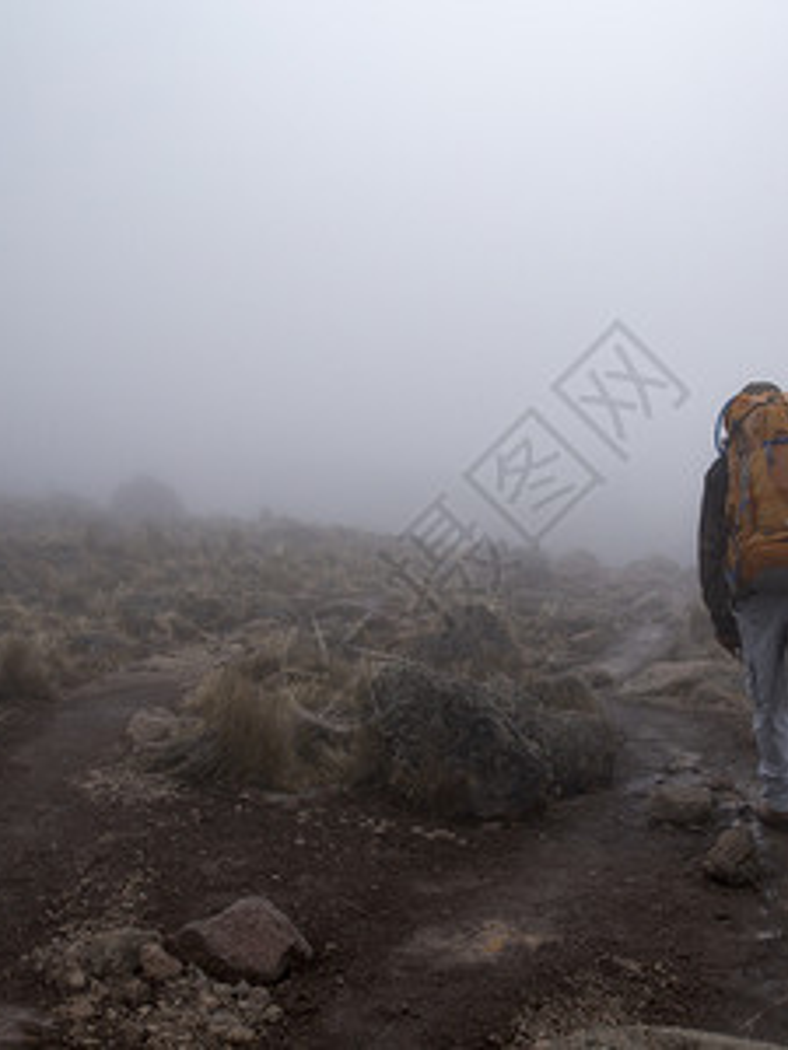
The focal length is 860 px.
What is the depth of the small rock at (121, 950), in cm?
328.5
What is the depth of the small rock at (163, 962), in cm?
322.0
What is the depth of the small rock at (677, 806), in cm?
506.2
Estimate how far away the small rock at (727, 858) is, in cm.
420.7
